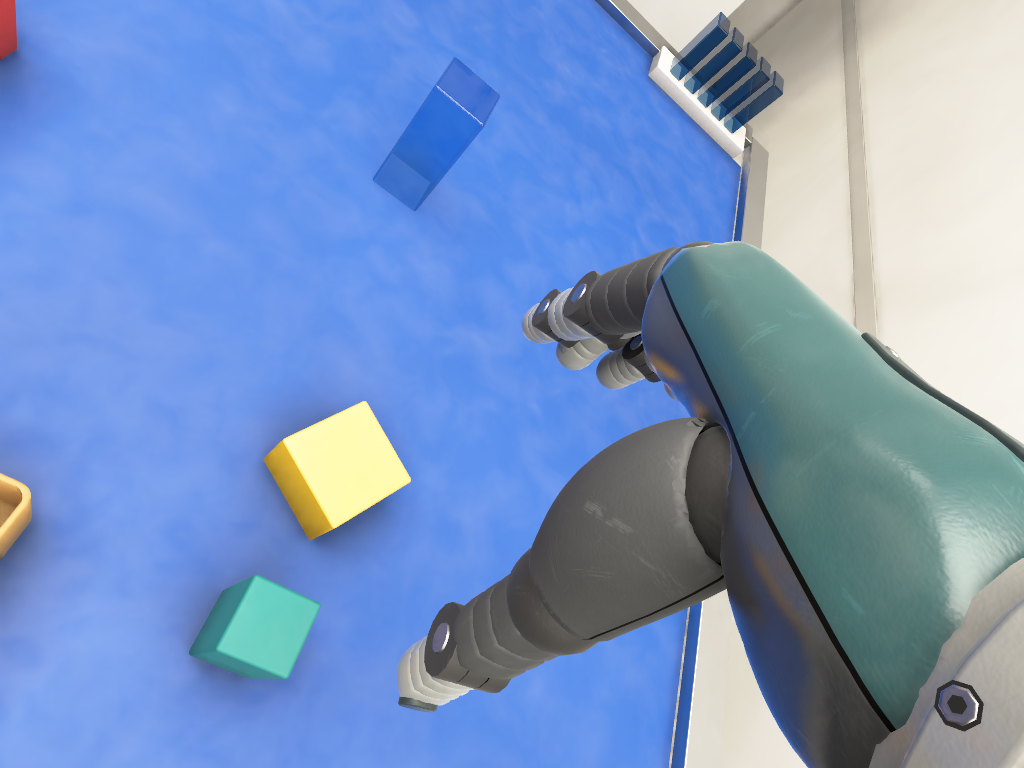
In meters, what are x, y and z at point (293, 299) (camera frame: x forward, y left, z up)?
(0.449, 0.156, 0.060)

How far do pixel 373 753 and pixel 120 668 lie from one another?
149 mm

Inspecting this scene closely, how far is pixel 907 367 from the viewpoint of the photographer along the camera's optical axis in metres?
0.098

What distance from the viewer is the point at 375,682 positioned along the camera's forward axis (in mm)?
389

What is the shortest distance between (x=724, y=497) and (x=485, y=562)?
1.288ft

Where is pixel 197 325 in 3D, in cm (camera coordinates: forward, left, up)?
(40.4, 20.2, 3.7)

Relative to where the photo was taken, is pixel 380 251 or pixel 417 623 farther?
pixel 380 251

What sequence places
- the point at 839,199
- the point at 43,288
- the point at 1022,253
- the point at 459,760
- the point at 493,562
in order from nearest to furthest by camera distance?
1. the point at 43,288
2. the point at 459,760
3. the point at 493,562
4. the point at 1022,253
5. the point at 839,199

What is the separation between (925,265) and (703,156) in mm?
579

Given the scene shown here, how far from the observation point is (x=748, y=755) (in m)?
0.934

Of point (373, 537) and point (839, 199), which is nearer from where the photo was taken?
point (373, 537)

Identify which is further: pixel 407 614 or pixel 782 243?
pixel 782 243

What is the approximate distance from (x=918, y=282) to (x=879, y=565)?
1.317 metres

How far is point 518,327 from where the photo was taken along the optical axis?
0.565 m

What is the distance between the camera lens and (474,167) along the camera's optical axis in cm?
60.7

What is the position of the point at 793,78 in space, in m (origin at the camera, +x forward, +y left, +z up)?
(2.026, -0.905, 0.982)

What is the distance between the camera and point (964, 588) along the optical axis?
0.063 metres

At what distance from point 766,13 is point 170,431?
9.364 ft

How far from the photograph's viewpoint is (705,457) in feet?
0.316

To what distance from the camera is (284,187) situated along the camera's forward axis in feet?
1.566

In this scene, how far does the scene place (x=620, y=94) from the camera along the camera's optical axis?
81.6 cm

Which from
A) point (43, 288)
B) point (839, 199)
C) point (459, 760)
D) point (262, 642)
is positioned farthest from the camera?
point (839, 199)

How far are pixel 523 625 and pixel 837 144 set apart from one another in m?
1.836
